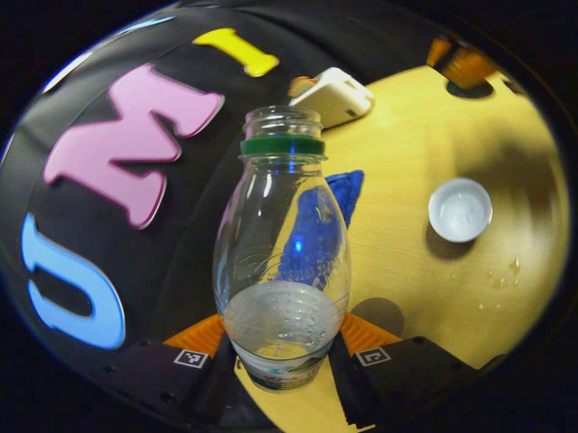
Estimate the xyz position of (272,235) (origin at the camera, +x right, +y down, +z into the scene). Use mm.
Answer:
(-6, 8, 75)

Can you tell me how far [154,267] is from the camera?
0.905 feet

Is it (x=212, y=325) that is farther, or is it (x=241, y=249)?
(x=212, y=325)

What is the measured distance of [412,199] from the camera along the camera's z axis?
0.244m

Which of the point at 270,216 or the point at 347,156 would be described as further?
the point at 347,156

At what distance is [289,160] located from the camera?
7.5 centimetres

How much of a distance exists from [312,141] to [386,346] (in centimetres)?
11.9

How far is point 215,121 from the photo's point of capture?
1.067 feet

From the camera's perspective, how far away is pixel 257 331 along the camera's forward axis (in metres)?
0.077

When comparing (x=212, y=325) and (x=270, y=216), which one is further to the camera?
(x=212, y=325)

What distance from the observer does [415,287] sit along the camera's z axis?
0.184 metres

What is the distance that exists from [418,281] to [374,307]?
73mm

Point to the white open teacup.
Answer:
(459,210)

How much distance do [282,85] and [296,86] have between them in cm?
4.1

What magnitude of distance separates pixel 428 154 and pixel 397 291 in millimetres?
241

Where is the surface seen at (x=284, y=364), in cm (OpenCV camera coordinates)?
(-0.1, 8.6, 7.0)

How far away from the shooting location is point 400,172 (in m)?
0.281

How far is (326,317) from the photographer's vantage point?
80 millimetres
